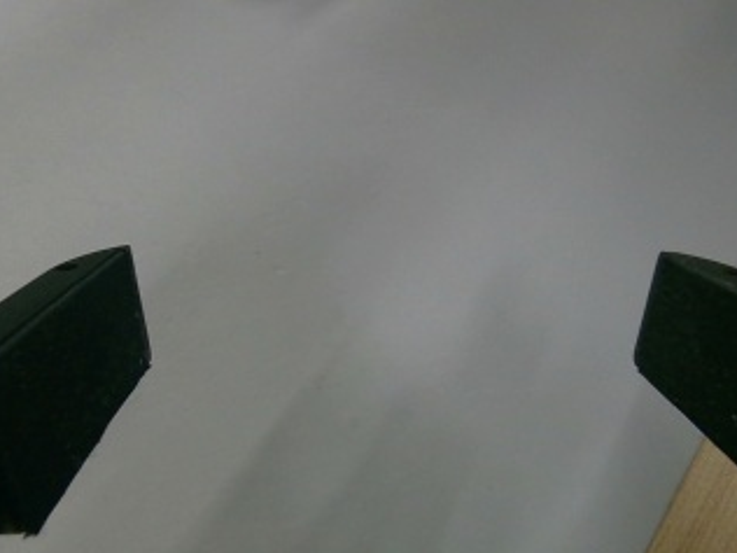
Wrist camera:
Question: Give me the range from the camera to the spot at (553, 246).
Answer: Along the camera's viewing axis, the spot at (553, 246) is 6.3 inches out.

Question: Now find how far the spot at (257, 423) is from the spot at (677, 124).
Answer: The distance from the spot at (677, 124) to the spot at (257, 423) is 6.9 inches.

Question: which one closer to camera, the spot at (120, 164) or the spot at (122, 460)?
Answer: Between the spot at (120, 164) and the spot at (122, 460), the one closer to the camera is the spot at (122, 460).

Question: Which is closer to where the photo was taken from, the spot at (253, 117) or the spot at (120, 330)?
Answer: Of the spot at (253, 117) and the spot at (120, 330), the shallower in depth is the spot at (120, 330).

Question: Is the spot at (677, 124) nearer the camera than the spot at (257, 423), or is it the reverse?
Answer: Checking the spot at (677, 124) against the spot at (257, 423), the one with less depth is the spot at (257, 423).

Question: What is the direct line distance between the spot at (253, 117) and the spot at (120, 164)?
Answer: In the real scene, the spot at (253, 117) and the spot at (120, 164) are separated by 2.1 inches, point to point.

